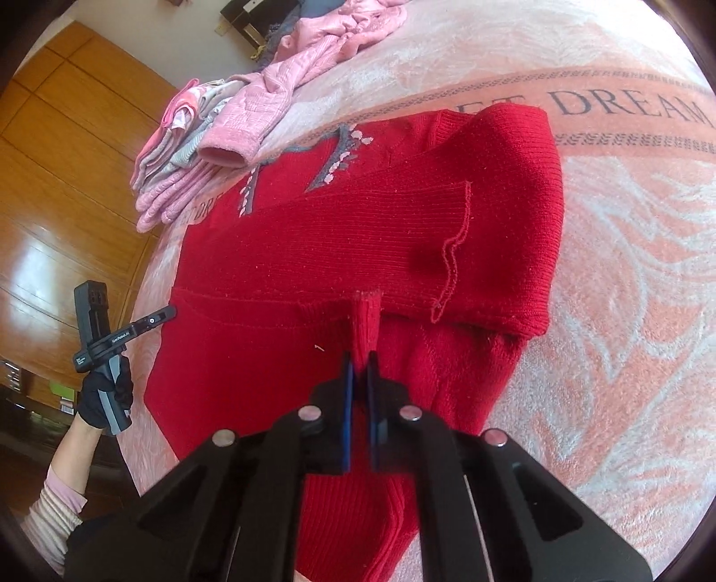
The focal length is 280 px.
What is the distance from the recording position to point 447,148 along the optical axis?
0.495 feet

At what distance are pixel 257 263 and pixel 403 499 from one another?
0.652 feet

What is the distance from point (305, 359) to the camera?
0.161m

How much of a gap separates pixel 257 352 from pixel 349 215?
4.63 inches

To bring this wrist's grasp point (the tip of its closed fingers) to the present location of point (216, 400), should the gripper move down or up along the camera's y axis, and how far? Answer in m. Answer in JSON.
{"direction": "down", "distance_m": 0.050}

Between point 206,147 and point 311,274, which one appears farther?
point 206,147

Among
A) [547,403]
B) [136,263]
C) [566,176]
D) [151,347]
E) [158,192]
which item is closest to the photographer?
[547,403]

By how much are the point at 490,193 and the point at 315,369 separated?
139mm

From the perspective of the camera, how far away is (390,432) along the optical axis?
7.4 cm

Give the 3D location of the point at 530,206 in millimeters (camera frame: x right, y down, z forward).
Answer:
(84, -43, 109)

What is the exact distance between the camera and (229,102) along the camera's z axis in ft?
1.223

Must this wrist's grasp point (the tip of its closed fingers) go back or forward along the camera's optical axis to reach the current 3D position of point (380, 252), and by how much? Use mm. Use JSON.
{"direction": "forward", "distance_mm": 30}

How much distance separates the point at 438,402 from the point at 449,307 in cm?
4.5

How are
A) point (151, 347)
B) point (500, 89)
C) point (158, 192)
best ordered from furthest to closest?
point (158, 192) → point (151, 347) → point (500, 89)

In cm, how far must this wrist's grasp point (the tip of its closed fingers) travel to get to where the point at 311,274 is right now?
7.9

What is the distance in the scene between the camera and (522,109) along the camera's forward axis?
113mm

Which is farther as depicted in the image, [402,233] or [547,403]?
[402,233]

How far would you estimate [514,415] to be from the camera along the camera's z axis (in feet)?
0.328

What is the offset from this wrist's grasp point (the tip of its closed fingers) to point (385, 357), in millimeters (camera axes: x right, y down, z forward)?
(13, -4, 11)

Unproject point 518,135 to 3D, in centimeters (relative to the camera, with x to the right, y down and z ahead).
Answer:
(8.8, -8.7, 11.3)

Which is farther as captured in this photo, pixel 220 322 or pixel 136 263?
pixel 136 263

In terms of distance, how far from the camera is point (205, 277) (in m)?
0.277

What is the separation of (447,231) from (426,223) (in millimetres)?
15

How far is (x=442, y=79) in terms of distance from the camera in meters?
0.221

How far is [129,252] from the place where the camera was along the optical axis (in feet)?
4.245

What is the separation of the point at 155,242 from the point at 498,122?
1.955 meters

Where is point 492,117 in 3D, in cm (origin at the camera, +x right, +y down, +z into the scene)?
(7.7, -10.2, 12.0)
